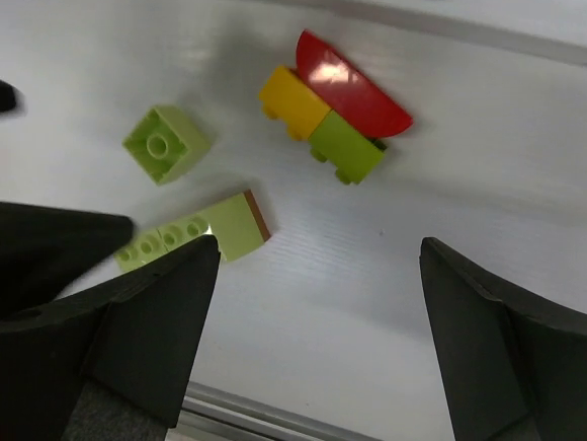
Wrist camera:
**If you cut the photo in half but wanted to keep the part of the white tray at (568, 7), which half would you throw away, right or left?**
left

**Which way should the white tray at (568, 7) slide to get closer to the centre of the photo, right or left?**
left

